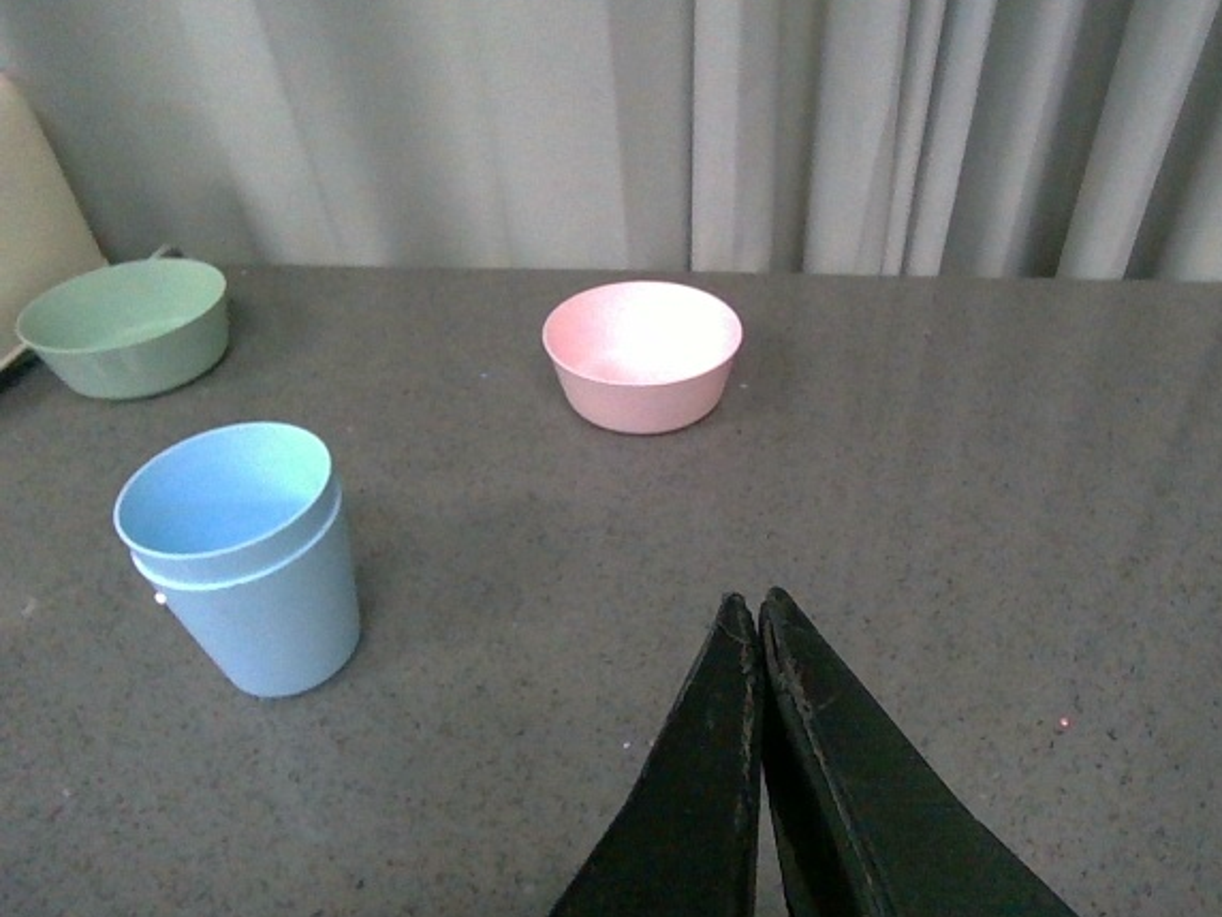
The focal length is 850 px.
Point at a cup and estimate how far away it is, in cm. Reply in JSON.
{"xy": [229, 520], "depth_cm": 35.8}
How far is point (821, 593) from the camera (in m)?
0.407
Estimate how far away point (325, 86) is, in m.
0.618
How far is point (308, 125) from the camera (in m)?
0.630
